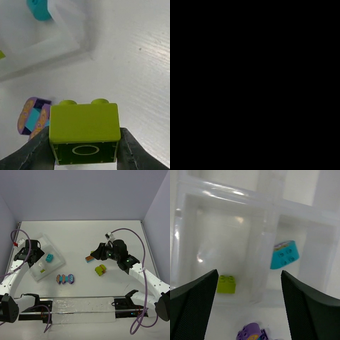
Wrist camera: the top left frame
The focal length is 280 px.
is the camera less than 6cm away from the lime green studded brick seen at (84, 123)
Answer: no
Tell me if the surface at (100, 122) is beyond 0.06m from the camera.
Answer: yes
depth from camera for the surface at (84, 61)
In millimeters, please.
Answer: about 418mm
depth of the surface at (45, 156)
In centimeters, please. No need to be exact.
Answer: about 12cm
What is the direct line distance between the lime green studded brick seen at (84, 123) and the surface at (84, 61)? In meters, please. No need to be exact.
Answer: about 0.30m
